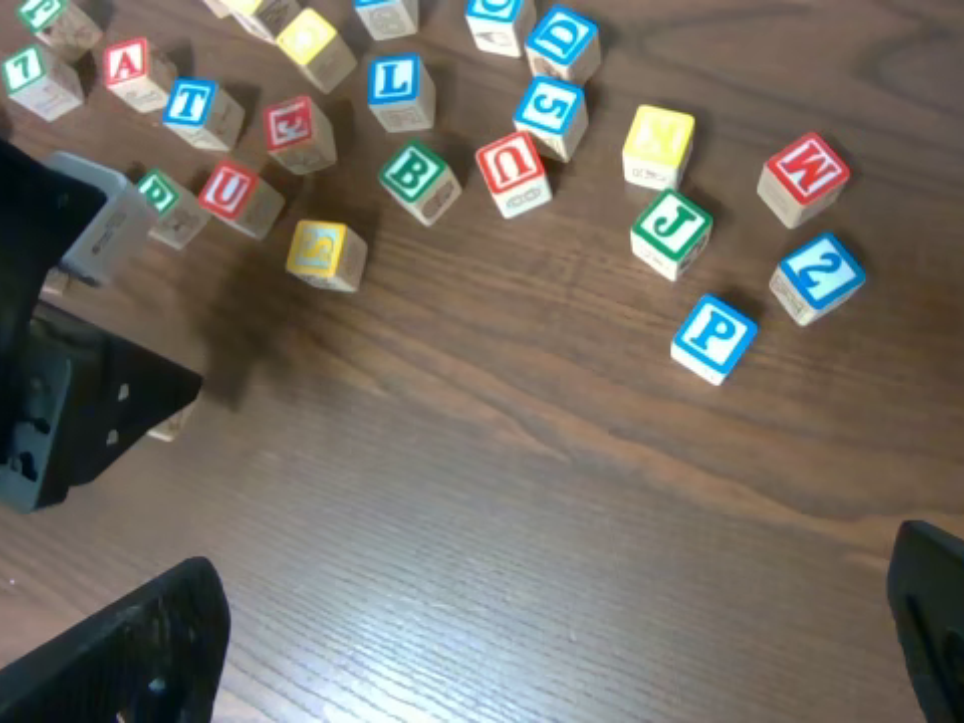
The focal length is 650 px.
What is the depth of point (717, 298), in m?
0.34
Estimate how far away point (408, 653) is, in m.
0.33
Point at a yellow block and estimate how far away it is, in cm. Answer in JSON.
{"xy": [657, 143], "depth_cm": 33.4}
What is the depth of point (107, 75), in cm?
40.7
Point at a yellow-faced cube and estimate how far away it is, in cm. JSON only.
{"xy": [328, 250], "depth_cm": 35.3}
